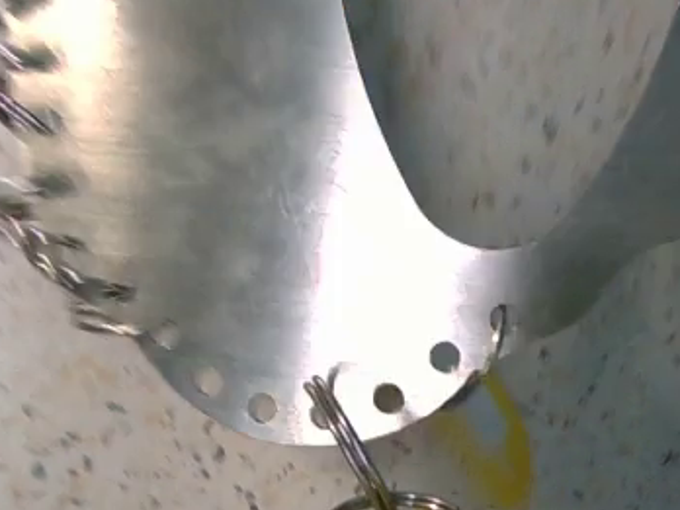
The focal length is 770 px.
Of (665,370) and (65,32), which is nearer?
(65,32)

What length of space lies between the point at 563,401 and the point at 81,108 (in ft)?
0.361

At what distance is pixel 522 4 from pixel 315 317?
0.071 meters

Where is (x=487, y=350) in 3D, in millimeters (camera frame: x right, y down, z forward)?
(29, 19, 149)

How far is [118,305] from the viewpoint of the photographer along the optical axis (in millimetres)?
144

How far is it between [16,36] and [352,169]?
0.202 feet

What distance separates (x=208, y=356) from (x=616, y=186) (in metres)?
0.088

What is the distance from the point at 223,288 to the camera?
0.470ft

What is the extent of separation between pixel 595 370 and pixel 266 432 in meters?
0.070

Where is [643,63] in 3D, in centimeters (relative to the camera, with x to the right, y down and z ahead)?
(6.1, -3.8, 14.9)

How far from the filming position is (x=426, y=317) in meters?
0.145

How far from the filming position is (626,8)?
148 mm

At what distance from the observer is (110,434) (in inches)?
5.90

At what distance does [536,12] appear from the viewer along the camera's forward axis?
0.480 feet

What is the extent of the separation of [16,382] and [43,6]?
6.7 cm

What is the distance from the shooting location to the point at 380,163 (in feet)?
0.465

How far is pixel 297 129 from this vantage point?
0.460 feet

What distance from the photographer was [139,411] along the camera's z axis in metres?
0.150

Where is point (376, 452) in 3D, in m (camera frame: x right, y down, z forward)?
(0.008, 0.041, 0.156)
